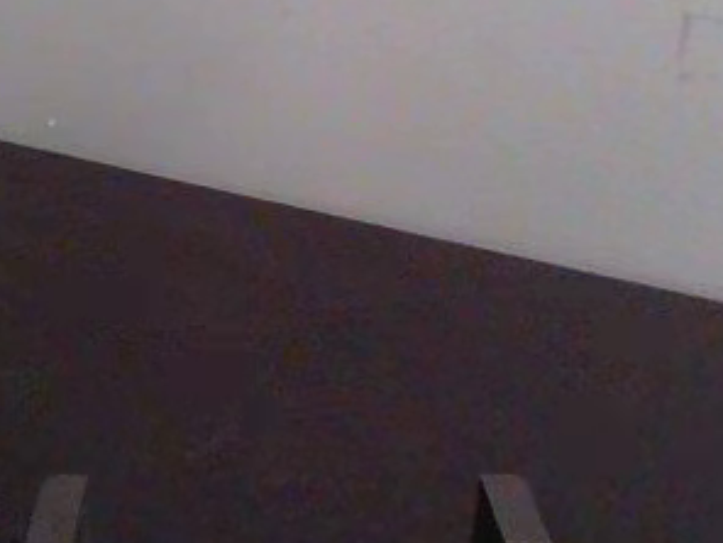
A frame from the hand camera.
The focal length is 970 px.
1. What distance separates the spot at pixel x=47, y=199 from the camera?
39.2 centimetres
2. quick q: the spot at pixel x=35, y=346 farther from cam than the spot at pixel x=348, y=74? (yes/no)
No
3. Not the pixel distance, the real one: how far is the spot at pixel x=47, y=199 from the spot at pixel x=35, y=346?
9.3 centimetres
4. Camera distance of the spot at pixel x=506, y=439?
32.6 centimetres
